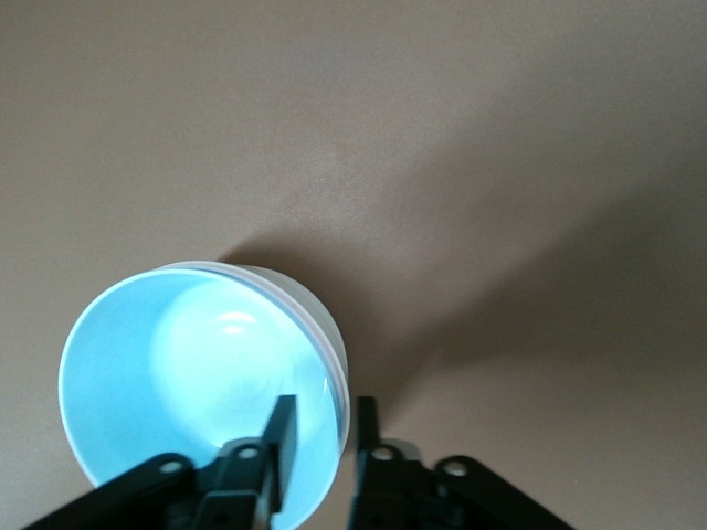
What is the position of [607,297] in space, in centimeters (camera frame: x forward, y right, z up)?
(18.4, 10.9, -1.3)

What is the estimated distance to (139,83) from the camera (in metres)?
0.211

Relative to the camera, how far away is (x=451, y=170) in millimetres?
188

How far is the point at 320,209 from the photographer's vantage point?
20.4 cm

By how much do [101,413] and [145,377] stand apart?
2.5cm

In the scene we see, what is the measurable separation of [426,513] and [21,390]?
0.276 m

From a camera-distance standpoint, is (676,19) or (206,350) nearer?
(676,19)

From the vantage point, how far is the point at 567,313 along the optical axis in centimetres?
18.9

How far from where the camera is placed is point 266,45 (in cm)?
19.5

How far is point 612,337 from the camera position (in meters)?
0.186

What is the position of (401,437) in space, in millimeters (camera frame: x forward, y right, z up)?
(216, 23, -87)

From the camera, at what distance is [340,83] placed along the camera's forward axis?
19.1 centimetres

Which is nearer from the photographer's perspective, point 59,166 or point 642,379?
point 642,379

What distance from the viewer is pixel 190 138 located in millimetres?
211

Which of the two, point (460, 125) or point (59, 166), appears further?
point (59, 166)

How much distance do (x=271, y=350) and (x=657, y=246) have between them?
0.577 ft

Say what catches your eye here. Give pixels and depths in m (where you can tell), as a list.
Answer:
- white outer wall (316,305)
- blue bowl (181,374): 0.215 m

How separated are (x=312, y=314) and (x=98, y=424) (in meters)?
0.105
